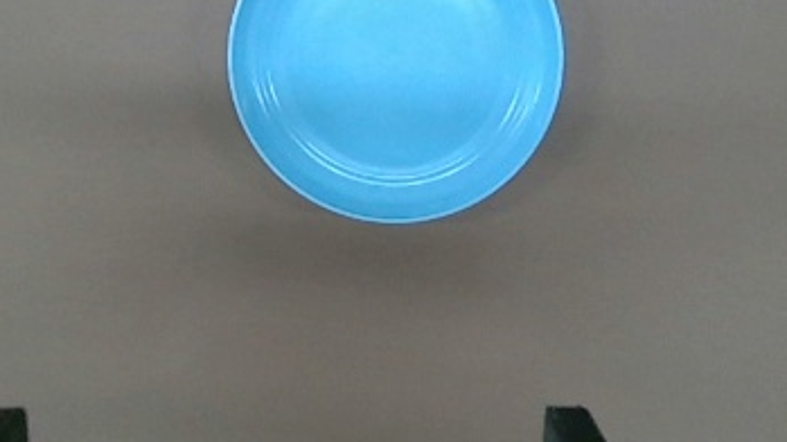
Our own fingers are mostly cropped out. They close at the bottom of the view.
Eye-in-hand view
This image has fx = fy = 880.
1. Move the jaws to point at the blue plate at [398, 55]: how far each way? I need it in cm. Number only. Count left and up as positive.
-4.3, +5.4
2. would 30cm of forward travel leave the gripper short of the blue plate
Yep.
